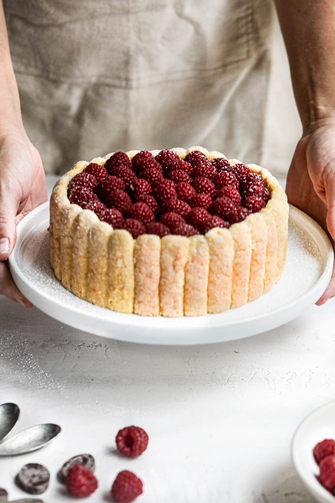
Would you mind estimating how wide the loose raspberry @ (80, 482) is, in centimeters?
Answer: 2.0 cm
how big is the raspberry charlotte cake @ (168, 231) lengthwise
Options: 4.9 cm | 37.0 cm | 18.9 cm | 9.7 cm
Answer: 18.9 cm
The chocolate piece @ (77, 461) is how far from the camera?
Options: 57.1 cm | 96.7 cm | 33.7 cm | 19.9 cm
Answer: 57.1 cm
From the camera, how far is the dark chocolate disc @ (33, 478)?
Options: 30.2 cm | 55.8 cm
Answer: 55.8 cm
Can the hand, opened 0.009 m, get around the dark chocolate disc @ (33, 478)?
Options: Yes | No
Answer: No
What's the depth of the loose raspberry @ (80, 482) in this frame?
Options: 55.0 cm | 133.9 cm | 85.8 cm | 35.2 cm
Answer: 55.0 cm
